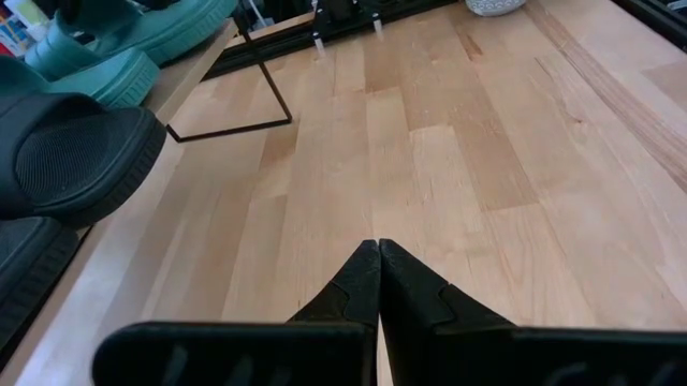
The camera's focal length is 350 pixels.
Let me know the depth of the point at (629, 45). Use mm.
It's about 381 millimeters away.
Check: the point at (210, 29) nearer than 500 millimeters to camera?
yes
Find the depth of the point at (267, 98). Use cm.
Estimated at 57.4 centimeters.
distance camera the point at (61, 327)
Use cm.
Its depth is about 37.0 centimeters.
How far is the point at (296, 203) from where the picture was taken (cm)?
I'd say 38.2 centimeters.
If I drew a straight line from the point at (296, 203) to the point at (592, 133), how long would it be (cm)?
Approximately 29.6 centimeters.
